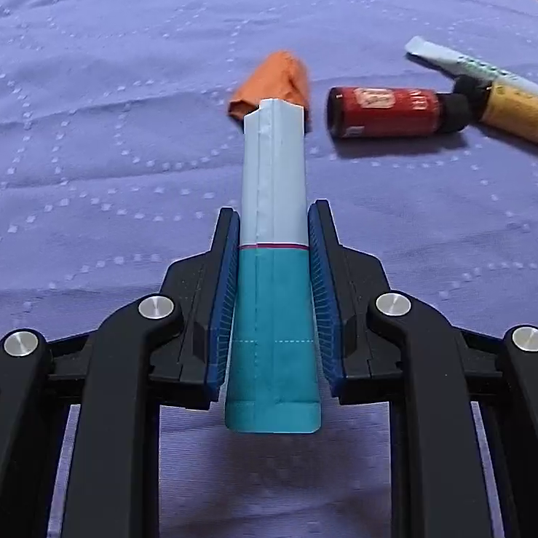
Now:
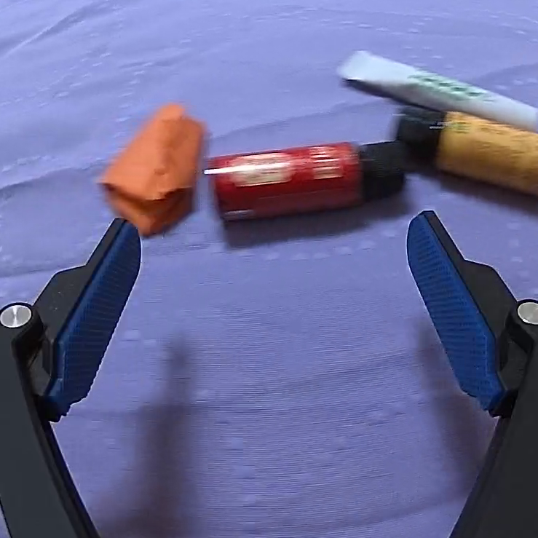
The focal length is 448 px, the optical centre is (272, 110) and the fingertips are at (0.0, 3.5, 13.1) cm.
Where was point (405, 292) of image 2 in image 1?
[472, 195]
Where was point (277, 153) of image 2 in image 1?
[381, 89]
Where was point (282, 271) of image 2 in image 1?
[385, 175]
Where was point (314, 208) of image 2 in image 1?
[404, 132]
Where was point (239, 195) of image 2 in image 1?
[359, 114]
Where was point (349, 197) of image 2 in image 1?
[429, 127]
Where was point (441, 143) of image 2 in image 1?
[489, 99]
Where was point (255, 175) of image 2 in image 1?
[371, 100]
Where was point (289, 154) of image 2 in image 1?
[390, 90]
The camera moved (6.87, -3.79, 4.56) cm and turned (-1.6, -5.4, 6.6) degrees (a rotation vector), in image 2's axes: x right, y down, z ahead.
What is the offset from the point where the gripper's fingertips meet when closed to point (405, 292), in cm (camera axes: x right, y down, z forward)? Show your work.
Match in image 1: (472, 195)
Lens distortion: noticeable, but triangulation still works here
With the camera's turn undone = (472, 195) rotated by (1.6, 5.4, -6.6) degrees = (532, 159)
Disparity in y = 159 − 292 = -133 px
Pixels from centre = 159 − 110 = 49 px
Depth = (focal length × move down − pixels from centre × move ahead) ÷ disparity = (448 × (-3.79) − 49 × 4.56) ÷ (-133) = (-1697.92 − 223.44) ÷ (-133) = -1921.36 ÷ (-133) = 14.4 cm
Right of the camera ≈ 4.7 cm
Down from the camera ≈ 6.4 cm
From the fingertips = (right, down, depth) − fingertips = (4.7, 6.4, 14.4) − (0.0, 3.5, 13.1) = (4.7, 2.9, 1.3) cm
Between the fingers? no
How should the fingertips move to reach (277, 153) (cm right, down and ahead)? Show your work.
Match in image 1: (381, 89)
Lens distortion: small
With the camera's turn undone = (381, 89) rotated by (1.6, 5.4, -6.6) degrees = (423, 60)
Disparity in x = 423 − 277 = 146 px
Pixels from centre = 423 − 272 = 151 px
Depth = (focal length × move right − pixels from centre × move ahead) ÷ disparity = (448 × 6.87 − 151 × 4.56) ÷ 146 = (3077.76 − 688.56) ÷ 146 = 2389.2 ÷ 146 = 16.4 cm
Right of the camera = (x − centre x) × depth ÷ focal length = (277 − 272) × 16.4 ÷ 448 = 0.2 cm
Down from the camera = (y − centre y) × depth ÷ focal length = (153 − 110) × 16.4 ÷ 448 = 1.6 cm
From the fingertips = (right, down, depth) − fingertips = (0.2, 1.6, 16.4) − (0.0, 3.5, 13.1) = (0.2, -1.9, 3.3) cm
Between the fingers? no
